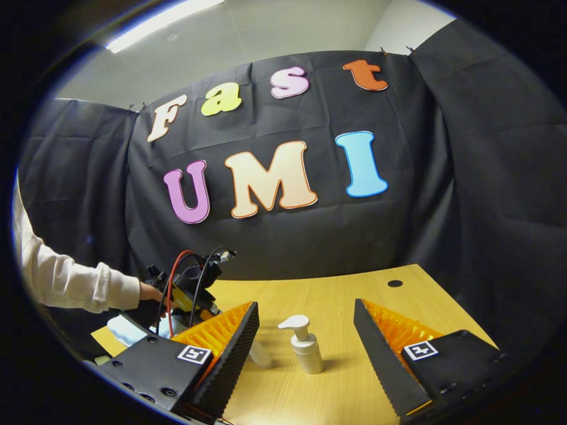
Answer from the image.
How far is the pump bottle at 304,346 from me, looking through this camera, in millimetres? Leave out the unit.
266

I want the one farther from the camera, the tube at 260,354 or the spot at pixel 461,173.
spot at pixel 461,173

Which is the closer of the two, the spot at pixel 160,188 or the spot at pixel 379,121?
spot at pixel 379,121

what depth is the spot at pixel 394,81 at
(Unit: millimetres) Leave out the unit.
709

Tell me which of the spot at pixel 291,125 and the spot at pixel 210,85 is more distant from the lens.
spot at pixel 210,85

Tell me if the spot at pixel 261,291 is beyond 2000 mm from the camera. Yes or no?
no

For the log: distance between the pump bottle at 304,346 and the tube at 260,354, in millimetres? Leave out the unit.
140

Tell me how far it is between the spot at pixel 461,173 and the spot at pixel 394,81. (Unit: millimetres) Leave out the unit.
668

